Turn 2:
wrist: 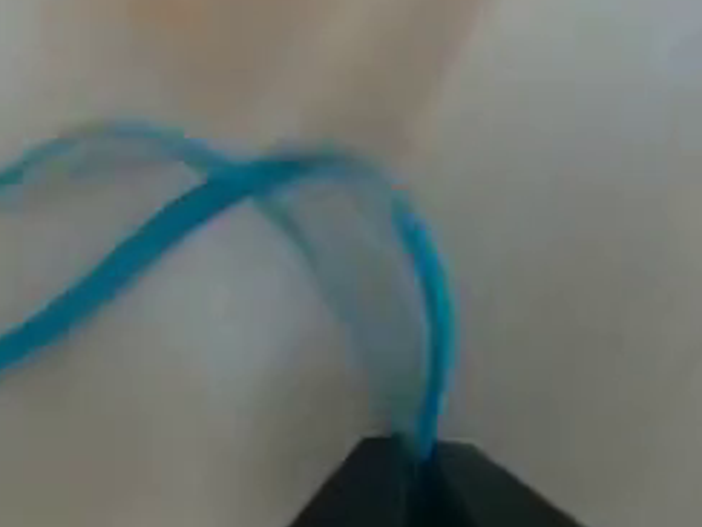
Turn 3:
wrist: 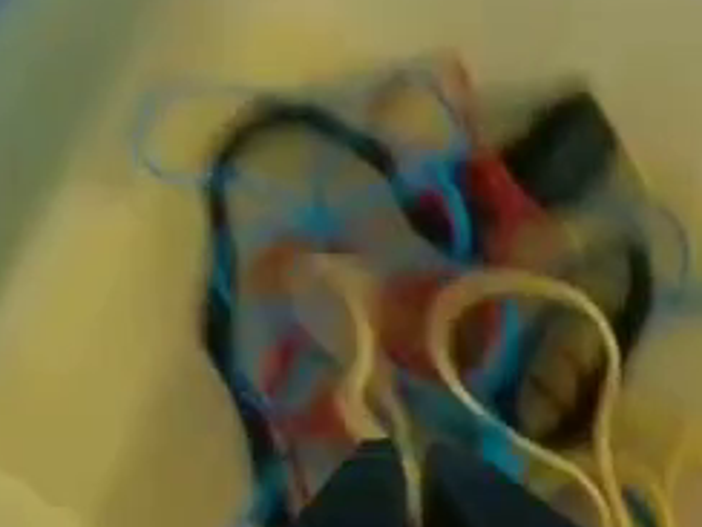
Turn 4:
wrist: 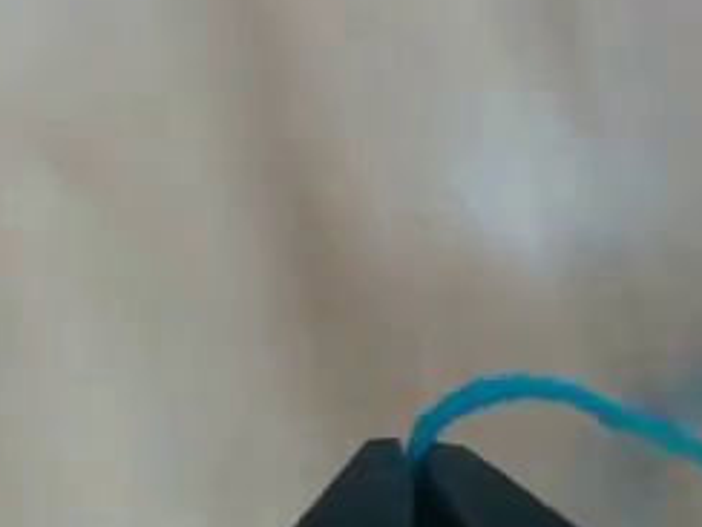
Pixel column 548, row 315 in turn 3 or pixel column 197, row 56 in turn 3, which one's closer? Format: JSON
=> {"answer": "pixel column 548, row 315 in turn 3"}
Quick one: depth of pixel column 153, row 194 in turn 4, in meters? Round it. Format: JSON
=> {"answer_m": 0.13}
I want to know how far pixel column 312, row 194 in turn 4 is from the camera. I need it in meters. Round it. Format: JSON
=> {"answer_m": 0.13}
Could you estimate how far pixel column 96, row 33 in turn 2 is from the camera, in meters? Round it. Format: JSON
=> {"answer_m": 0.10}
